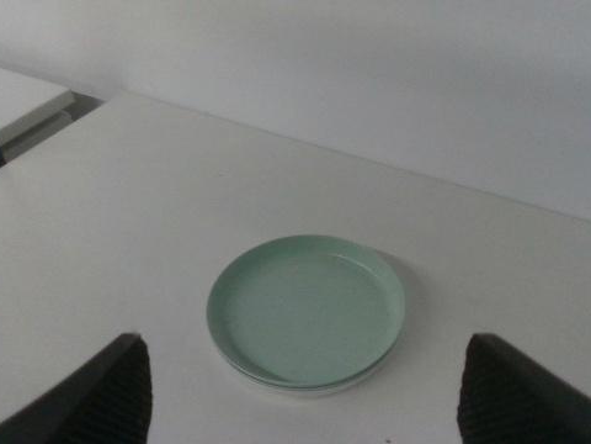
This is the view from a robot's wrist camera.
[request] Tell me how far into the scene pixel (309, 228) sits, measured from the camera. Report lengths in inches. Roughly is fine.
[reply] 25 in, roughly.
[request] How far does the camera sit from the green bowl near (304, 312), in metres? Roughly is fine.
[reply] I'd estimate 0.54 m.
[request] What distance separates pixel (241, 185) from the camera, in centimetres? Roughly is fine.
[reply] Estimated at 71 cm.
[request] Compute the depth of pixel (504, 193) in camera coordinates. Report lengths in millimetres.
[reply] I'd say 665 mm.
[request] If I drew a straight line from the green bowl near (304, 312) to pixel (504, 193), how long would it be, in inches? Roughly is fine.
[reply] ~11 in
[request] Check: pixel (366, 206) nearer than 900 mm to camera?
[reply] yes
